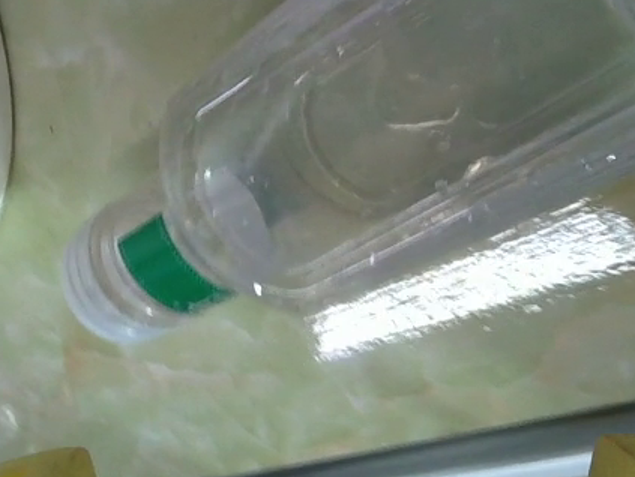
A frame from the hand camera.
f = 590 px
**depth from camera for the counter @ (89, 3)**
roughly 7.1 inches

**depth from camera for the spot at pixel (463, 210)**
roughly 6.2 inches

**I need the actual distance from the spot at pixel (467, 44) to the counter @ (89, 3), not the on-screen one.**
roughly 4.6 inches

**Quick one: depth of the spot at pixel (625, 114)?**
roughly 5.3 inches

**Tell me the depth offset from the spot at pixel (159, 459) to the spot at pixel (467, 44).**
roughly -4.4 inches

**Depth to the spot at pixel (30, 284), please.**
roughly 9.6 inches

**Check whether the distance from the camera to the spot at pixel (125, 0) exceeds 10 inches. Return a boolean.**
false

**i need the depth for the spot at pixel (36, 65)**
roughly 7.8 inches

